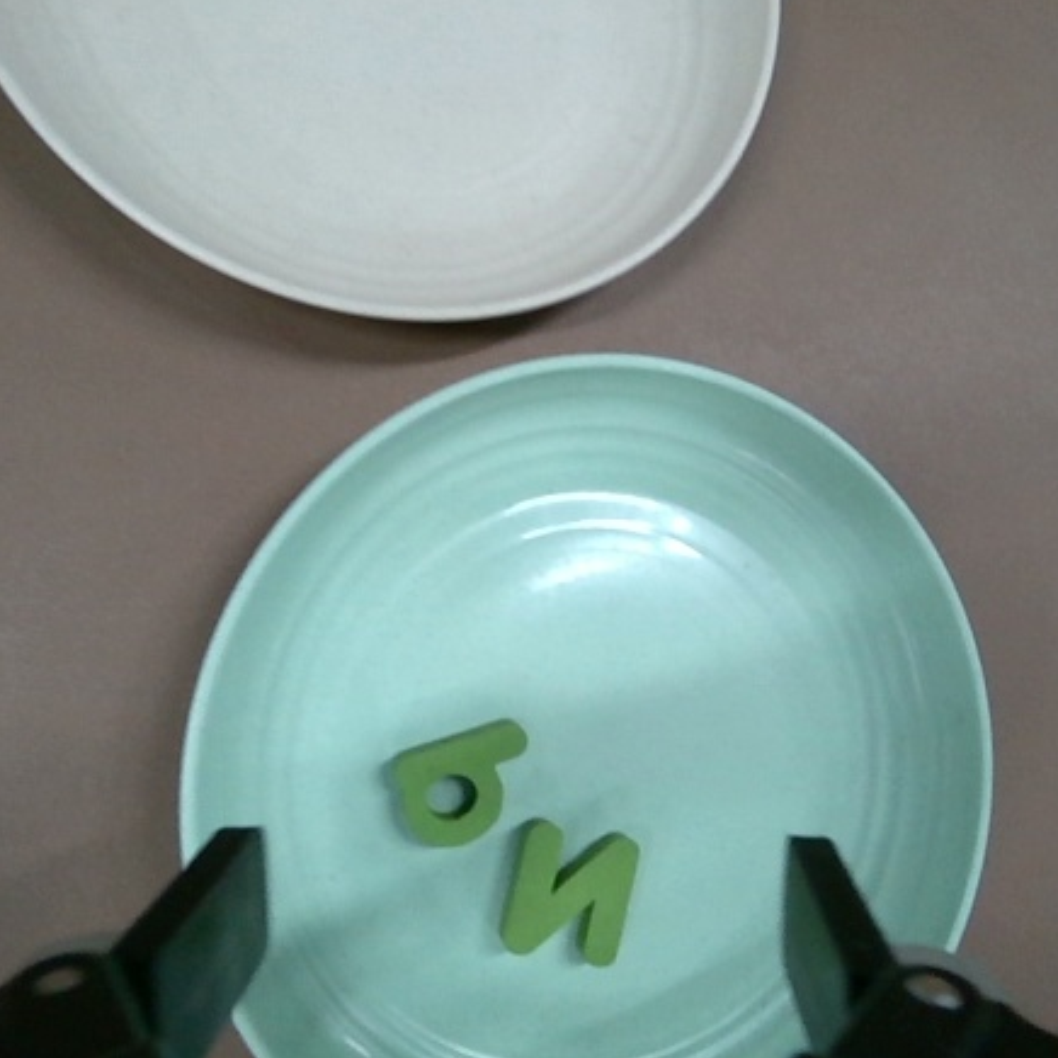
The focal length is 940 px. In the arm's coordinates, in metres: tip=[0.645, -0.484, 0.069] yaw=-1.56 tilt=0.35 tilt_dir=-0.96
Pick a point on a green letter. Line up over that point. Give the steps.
Green letter: pixel (547, 894)
Where the gripper would land: (468, 820)
Gap right in the image ≈ 0.019 m
Gap up in the image ≈ -0.018 m
Image right, in the arm's axes = (cos(yaw), sin(yaw)) = (cos(-1.56), sin(-1.56)) = (0.011, -1.000)
Image up, in the arm's axes = (-sin(yaw), cos(yaw)) = (1.000, 0.011)
Move = gap right × image right + gap up × image up = 0.019 × (0.011, -1.000) + (-0.018) × (1.000, 0.011) = (-0.018, -0.019) m
Target = tip + move = (0.645, -0.484) + (-0.018, -0.019) = (0.627, -0.503) m
Length of the move = √((-0.018)² + (-0.019)²) = 0.026 m
Lined up before moving (within 0.02 m)? 0.026 ≥ 0.02, so no
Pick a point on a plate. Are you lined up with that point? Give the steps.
Plate: pixel (428, 129)
Where the gripper would land: (468, 820)
Gap right in the image ≈ -0.009 m
Gap up in the image ≈ 0.174 m
Image right, in the arm's axes = (cos(yaw), sin(yaw)) = (cos(-1.56), sin(-1.56)) = (0.011, -1.000)
Image up, in the arm's axes = (-sin(yaw), cos(yaw)) = (1.000, 0.011)
Move = gap right × image right + gap up × image up = -0.009 × (0.011, -1.000) + 0.174 × (1.000, 0.011) = (0.174, 0.011) m
Target = tip + move = (0.645, -0.484) + (0.174, 0.011) = (0.819, -0.473) m
Length of the move = √(0.174² + 0.011²) = 0.174 m
Lined up (within 0.02 m)? 0.174 ≥ 0.02, so no
